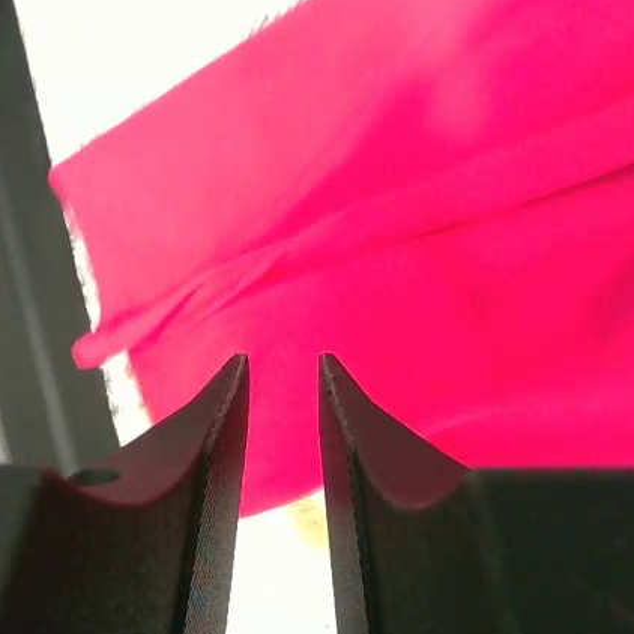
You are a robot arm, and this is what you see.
The approach depth from the fingertips to the pink cloth at (475, 178) is about 7.8 centimetres.
The TCP must translate sideways to align with the pink cloth at (475, 178), by 6.5 centimetres right.
